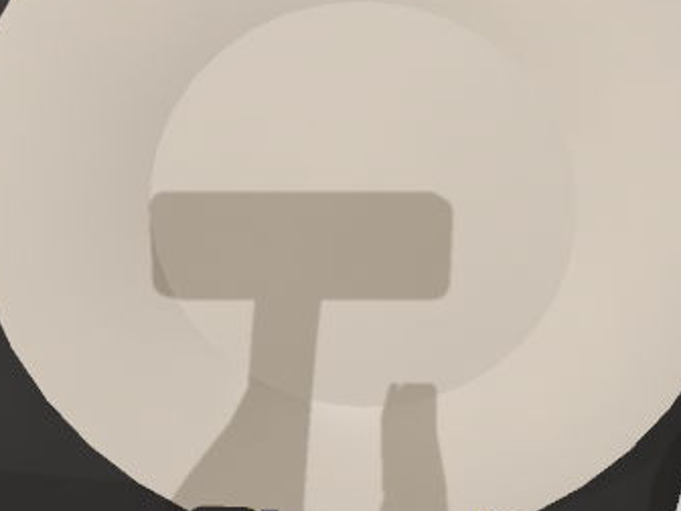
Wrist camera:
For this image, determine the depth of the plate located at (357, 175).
10.5 inches.
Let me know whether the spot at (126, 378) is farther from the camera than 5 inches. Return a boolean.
True
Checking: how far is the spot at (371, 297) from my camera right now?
11.0 inches.
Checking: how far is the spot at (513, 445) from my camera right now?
11.3 inches.
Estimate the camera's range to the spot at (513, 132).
10.2 inches.
